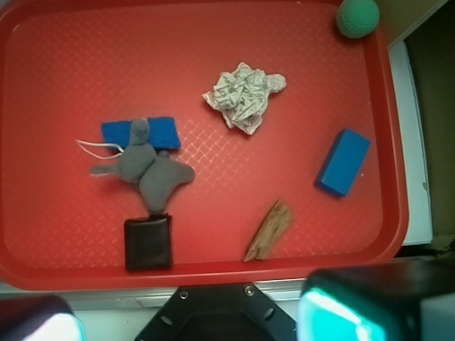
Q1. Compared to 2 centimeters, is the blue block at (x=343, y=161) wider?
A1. Yes.

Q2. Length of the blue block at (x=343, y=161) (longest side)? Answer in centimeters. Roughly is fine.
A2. Around 6 centimeters.

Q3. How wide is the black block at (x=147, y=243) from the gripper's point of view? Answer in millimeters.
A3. Around 41 millimeters.

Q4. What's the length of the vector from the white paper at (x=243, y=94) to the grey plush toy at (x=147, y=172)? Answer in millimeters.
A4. Around 113 millimeters.

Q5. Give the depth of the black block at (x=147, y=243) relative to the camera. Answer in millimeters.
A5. Around 262 millimeters.

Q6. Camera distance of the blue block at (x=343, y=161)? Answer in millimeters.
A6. Around 275 millimeters.

